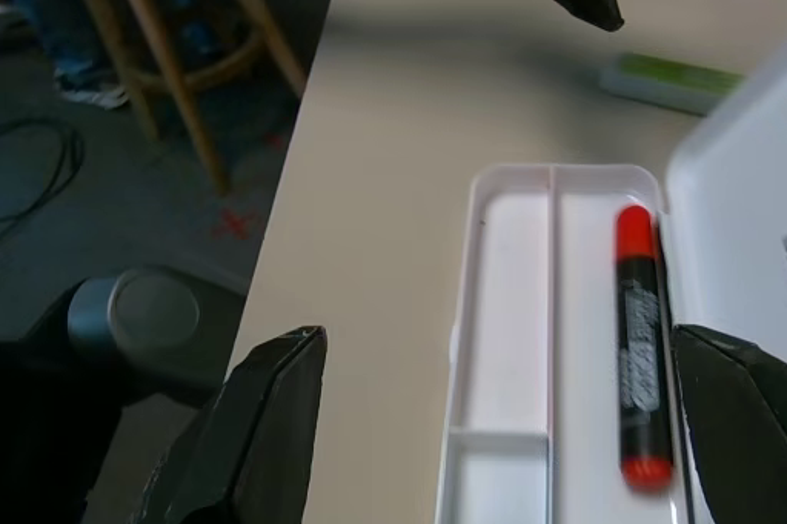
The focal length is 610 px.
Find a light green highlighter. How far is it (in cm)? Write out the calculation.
Location: (681, 86)
Endpoints: (665, 106), (674, 61)
Apparent size = √((674 - 665)² + (106 - 61)²) = 46 px
Physical size ≈ 2.4 cm
Distance from the camera = focal length · physical size / apparent size = 610 · 2.4 / 46 = 31.8 cm
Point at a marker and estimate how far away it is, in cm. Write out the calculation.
Location: (643, 440)
Endpoints: (619, 349), (663, 348)
Apparent size = √((663 - 619)² + (349 - 348)²) = 44 px
Physical size ≈ 1.6 cm
Distance from the camera = focal length · physical size / apparent size = 610 · 1.6 / 44 = 22.2 cm
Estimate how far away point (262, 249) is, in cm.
28.0
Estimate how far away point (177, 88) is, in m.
1.203
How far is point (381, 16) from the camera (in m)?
0.373
